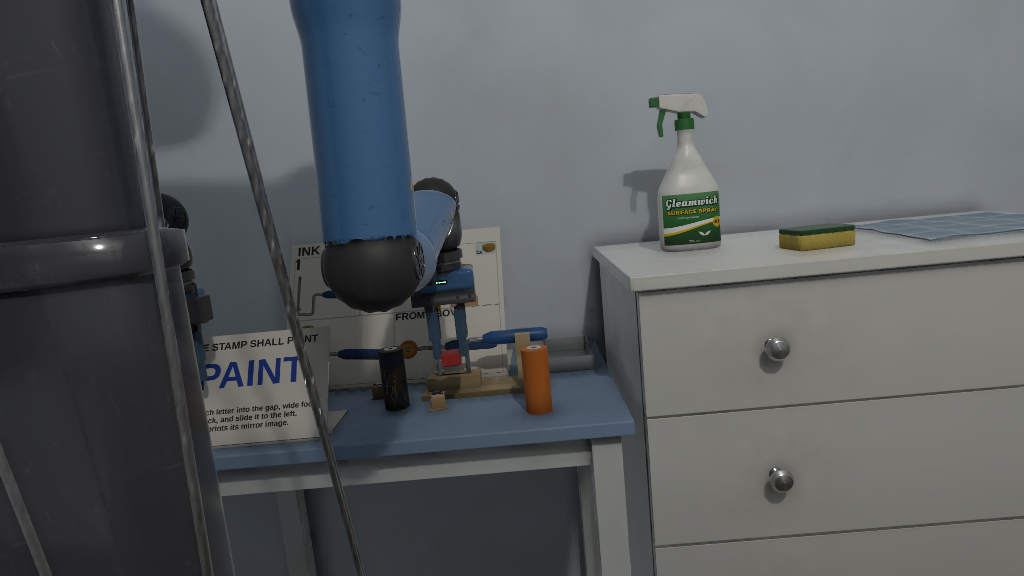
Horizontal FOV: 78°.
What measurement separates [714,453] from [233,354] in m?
0.75

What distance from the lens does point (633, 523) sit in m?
1.18

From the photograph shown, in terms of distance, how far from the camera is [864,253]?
89.9 cm

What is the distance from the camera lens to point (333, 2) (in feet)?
1.86

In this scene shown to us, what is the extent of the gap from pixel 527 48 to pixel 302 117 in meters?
0.48

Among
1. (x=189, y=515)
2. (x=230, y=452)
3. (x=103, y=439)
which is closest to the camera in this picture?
(x=103, y=439)

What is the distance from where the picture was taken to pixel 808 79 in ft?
4.20

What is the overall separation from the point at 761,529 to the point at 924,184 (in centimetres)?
82.4

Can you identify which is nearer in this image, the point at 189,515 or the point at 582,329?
the point at 189,515

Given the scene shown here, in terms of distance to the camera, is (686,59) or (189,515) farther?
(686,59)

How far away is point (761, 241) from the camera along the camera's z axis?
1149 mm

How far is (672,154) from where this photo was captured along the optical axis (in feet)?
4.28

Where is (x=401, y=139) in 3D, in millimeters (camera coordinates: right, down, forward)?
(-106, -142, 610)

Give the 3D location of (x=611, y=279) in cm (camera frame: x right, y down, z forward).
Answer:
(18.3, -1.6, 117.2)

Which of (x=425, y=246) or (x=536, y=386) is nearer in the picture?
(x=425, y=246)

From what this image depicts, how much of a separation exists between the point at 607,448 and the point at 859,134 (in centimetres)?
87.3

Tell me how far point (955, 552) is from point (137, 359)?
1.12 m

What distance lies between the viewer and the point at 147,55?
128.5 centimetres

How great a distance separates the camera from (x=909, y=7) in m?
1.25

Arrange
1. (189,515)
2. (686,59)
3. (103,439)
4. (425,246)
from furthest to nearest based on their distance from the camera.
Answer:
(686,59) > (425,246) > (189,515) > (103,439)

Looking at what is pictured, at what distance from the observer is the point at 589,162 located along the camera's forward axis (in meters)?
1.31

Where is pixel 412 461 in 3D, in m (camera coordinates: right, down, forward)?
(-0.147, 0.257, 0.940)

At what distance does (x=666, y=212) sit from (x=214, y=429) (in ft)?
2.64
